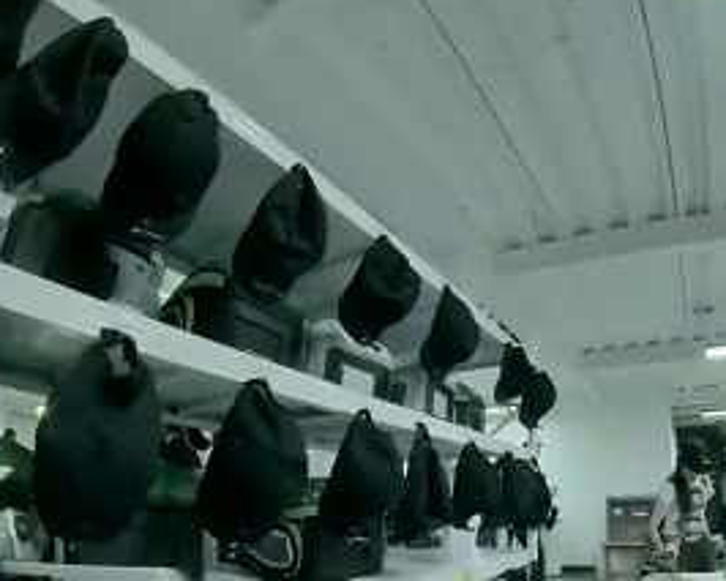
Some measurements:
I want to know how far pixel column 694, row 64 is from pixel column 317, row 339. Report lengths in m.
1.738m

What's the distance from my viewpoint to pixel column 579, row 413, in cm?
424.6cm

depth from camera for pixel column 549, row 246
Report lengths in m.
2.481m

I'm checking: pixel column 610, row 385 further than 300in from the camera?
No

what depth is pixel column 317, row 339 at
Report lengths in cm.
107.5cm

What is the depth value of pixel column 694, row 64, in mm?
1296mm

